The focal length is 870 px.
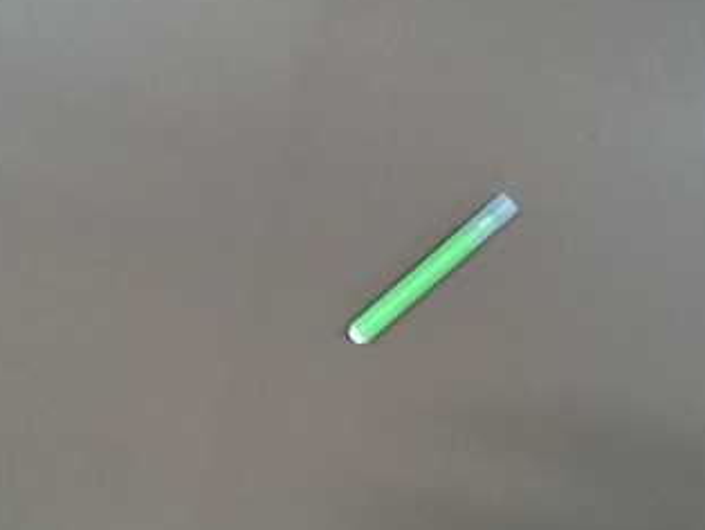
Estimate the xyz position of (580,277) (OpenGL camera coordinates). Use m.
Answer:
(0.145, -0.008, -0.573)

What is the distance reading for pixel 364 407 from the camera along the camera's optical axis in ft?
1.919

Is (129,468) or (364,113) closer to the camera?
(364,113)

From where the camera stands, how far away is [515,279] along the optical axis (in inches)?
22.54

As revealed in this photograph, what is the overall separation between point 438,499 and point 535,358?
117 millimetres

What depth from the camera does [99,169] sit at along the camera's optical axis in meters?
0.555

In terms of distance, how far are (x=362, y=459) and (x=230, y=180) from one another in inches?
8.17

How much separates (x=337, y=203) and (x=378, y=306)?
0.072 m

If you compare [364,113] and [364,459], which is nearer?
[364,113]

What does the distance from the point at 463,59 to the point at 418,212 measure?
9.9 centimetres

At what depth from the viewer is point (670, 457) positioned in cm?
59.4

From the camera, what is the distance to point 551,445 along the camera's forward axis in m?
0.591

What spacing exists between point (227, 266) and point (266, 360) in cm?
6.8

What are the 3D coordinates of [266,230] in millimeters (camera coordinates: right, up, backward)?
(-57, 23, -564)

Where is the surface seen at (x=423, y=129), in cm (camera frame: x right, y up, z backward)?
(4.4, 8.6, -55.6)

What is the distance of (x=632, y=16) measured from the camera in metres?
0.548

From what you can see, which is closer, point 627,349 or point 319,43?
point 319,43

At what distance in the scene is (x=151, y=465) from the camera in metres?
0.589

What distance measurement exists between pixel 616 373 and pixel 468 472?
117 millimetres

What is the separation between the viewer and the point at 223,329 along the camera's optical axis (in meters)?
0.574

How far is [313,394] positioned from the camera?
58.3cm
